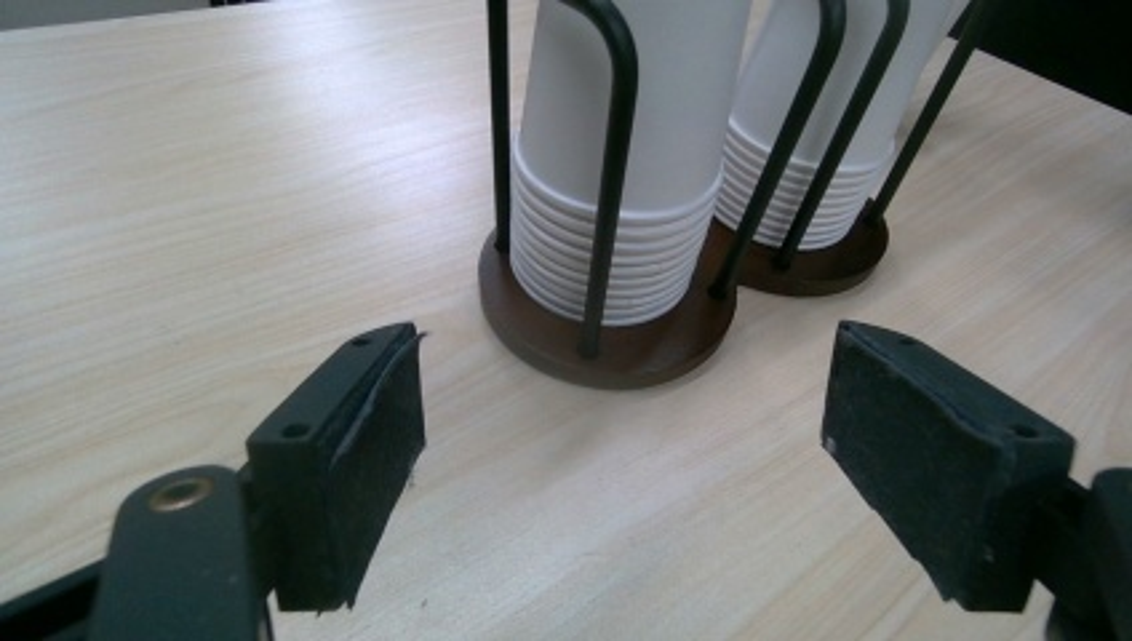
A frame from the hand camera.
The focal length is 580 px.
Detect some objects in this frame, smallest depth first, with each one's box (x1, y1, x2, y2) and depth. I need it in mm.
white paper cup: [732, 0, 966, 166]; 217 mm
white paper cup: [724, 166, 873, 203]; 236 mm
white paper cup: [726, 123, 894, 182]; 244 mm

